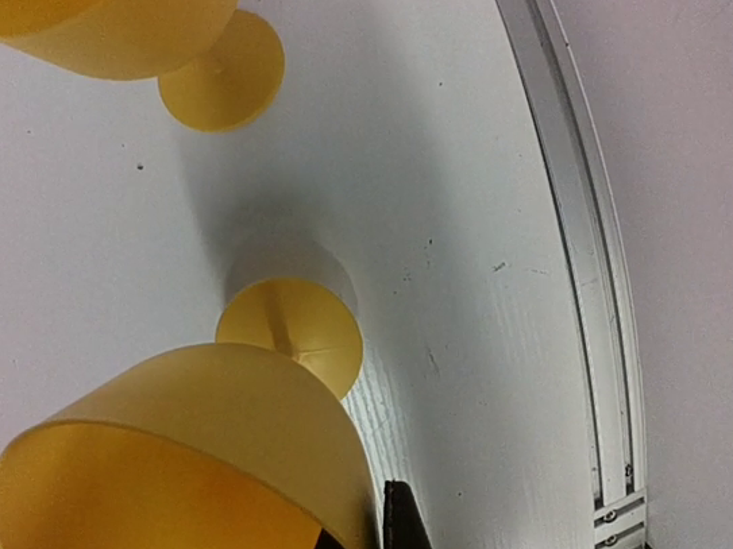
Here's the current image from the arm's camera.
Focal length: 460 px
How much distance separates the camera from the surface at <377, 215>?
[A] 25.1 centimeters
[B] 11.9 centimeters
A
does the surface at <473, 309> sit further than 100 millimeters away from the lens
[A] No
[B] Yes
B
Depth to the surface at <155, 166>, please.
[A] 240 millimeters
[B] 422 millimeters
A
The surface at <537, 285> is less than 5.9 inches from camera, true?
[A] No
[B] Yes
A
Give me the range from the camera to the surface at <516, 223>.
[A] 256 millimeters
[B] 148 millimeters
A
